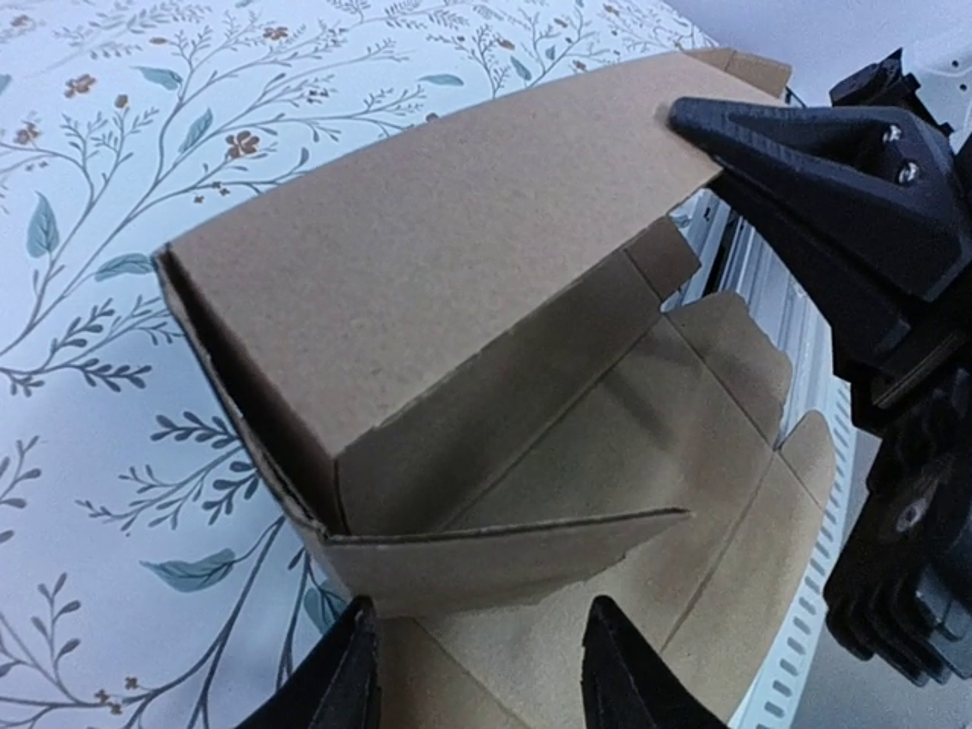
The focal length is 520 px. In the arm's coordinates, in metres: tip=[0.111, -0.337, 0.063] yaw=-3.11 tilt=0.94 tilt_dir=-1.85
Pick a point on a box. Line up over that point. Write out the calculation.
Box: at (457, 482)
Going straight down, the gripper lands at: (412, 611)
Error right in the picture ≈ 0.015 m
Error up in the picture ≈ 0.043 m
Picture right, in the arm's axes = (cos(yaw), sin(yaw)) = (cos(-3.11), sin(-3.11)) = (-1.000, -0.032)
Picture up, in the arm's axes = (-sin(yaw), cos(yaw)) = (0.032, -1.000)
Move = error right · picture right + error up · picture up = 0.015 · (-1.000, -0.032) + 0.043 · (0.032, -1.000) = (-0.014, -0.043) m
Target = tip + move = (0.111, -0.337) + (-0.014, -0.043) = (0.097, -0.380) m
Length of the move = √((-0.014)² + (-0.043)²) = 0.045 m
Already lined up (within 0.02 m)? 0.045 ≥ 0.02, so no
